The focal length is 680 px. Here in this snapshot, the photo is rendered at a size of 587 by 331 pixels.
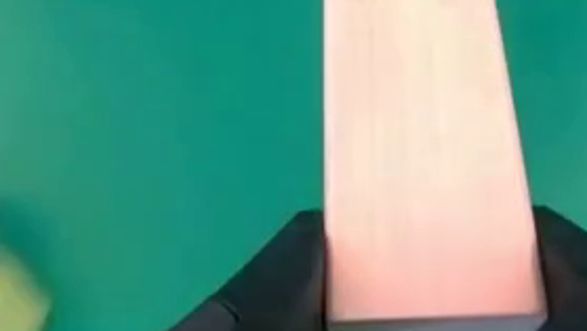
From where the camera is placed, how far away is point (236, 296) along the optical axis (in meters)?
0.08

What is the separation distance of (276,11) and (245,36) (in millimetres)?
15

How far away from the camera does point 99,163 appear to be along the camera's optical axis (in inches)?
10.06

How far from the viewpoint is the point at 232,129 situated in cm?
24.5

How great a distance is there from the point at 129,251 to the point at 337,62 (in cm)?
15.5

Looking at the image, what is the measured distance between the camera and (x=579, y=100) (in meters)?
0.21

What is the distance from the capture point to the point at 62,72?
0.27 meters

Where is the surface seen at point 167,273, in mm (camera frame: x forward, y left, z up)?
(235, 42, -35)

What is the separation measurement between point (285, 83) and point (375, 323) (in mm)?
164

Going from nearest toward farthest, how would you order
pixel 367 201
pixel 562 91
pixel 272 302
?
pixel 272 302
pixel 367 201
pixel 562 91

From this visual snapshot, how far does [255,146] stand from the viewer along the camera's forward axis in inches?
9.45

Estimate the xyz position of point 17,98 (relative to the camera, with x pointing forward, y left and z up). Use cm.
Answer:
(27.6, 10.8, 2.7)

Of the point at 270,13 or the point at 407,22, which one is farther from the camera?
the point at 270,13

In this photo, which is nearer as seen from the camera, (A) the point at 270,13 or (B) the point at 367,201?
(B) the point at 367,201

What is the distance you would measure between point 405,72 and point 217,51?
0.16 m

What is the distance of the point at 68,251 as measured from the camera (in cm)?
24.8

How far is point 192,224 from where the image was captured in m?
0.24

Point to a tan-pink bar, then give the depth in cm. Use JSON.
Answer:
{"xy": [428, 161], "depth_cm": 9.6}
